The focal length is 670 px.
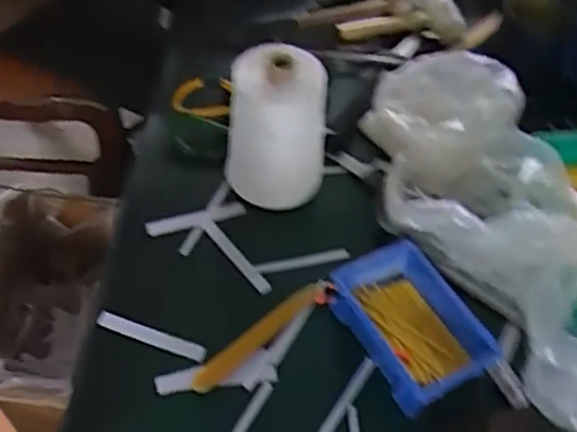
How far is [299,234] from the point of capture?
0.750m

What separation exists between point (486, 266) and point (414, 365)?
0.124m

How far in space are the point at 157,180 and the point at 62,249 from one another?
42.2 centimetres

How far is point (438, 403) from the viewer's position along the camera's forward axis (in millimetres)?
633

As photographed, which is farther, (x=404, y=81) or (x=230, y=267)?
(x=404, y=81)

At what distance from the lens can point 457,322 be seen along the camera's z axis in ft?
2.186

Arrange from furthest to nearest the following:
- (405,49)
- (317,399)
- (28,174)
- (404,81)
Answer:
1. (28,174)
2. (405,49)
3. (404,81)
4. (317,399)

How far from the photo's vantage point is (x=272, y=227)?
752 millimetres

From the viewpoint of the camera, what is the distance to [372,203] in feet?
2.522

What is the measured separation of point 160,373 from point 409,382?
23.1cm

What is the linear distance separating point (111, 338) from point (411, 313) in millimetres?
297

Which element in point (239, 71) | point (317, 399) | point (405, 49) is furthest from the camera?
point (405, 49)

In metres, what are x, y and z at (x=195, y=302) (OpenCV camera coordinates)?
(-0.095, 0.088, 0.679)

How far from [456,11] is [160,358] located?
0.675 m

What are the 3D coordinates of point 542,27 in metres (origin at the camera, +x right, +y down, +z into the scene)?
(0.316, -0.236, 0.853)

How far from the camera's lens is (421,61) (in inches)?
32.28

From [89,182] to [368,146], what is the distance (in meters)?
0.784

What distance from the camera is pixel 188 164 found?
76.2 centimetres

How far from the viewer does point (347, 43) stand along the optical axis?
0.908 m

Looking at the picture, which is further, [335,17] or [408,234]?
[335,17]

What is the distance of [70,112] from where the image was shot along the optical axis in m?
1.196

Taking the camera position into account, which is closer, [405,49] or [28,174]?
[405,49]

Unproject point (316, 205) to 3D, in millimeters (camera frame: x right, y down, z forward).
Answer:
(32, -12, 774)
